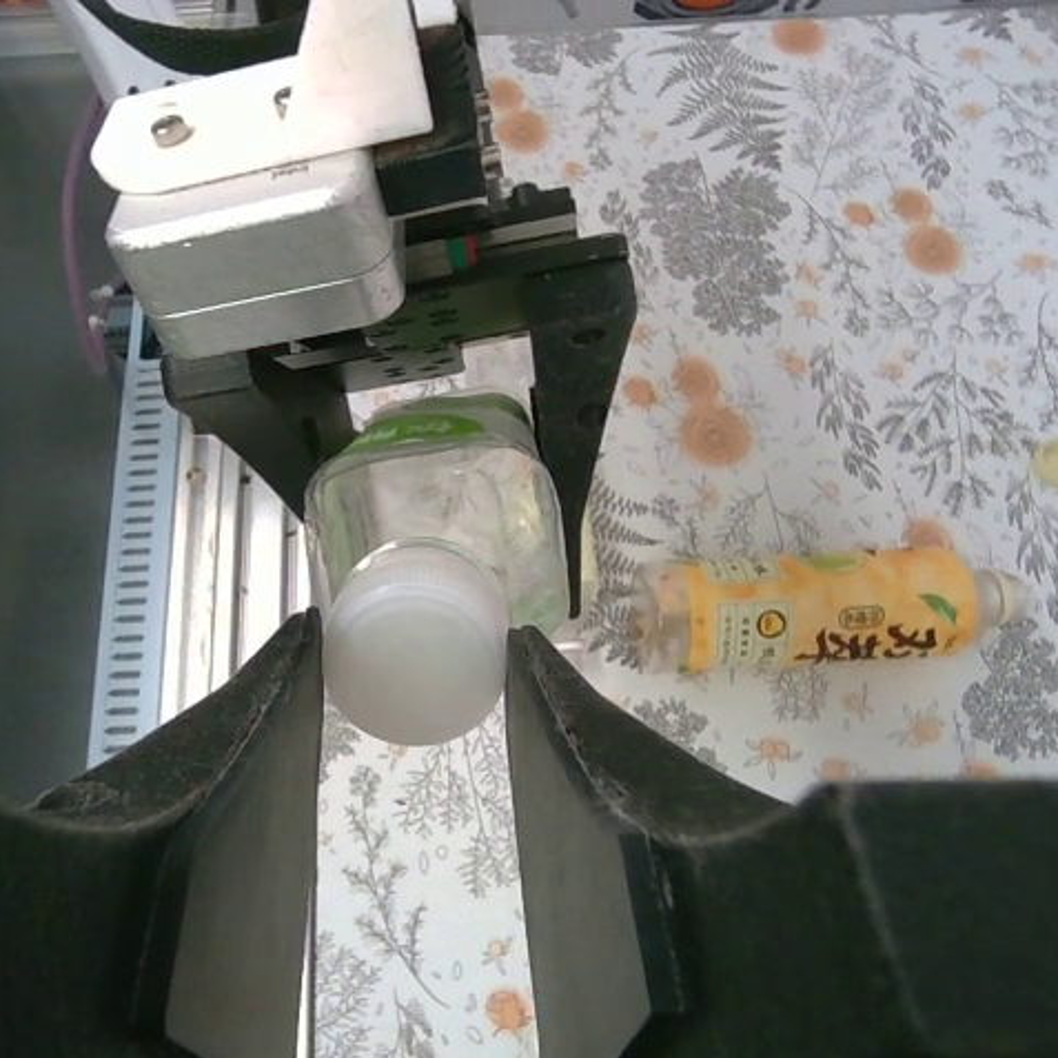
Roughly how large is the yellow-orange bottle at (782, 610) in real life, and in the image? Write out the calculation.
Physical size: about 21.0 cm
Endpoints: (632, 618), (1026, 599)
Apparent size = sqrt((1026 - 632)^2 + (618 - 599)^2) = 394 px
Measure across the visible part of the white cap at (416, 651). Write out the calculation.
Physical size: about 3.5 cm
Endpoints: (416, 544), (416, 744)
Apparent size = 744 - 544 = 200 px
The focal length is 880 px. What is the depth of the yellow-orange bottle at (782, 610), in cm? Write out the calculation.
Distance = focal length * physical size / apparent size = 880 * 21.0 / 394 = 46.9 cm
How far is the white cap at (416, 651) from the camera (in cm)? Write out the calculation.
Distance = focal length * physical size / apparent size = 880 * 3.5 / 200 = 15.4 cm
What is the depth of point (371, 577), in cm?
15.1
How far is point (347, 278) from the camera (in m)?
0.135
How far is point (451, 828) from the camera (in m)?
0.482
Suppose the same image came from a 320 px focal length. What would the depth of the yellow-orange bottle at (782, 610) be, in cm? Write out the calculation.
Distance = focal length * physical size / apparent size = 320 * 21.0 / 394 = 17.1 cm
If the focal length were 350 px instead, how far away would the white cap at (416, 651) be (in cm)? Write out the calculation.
Distance = focal length * physical size / apparent size = 350 * 3.5 / 200 = 6.1 cm
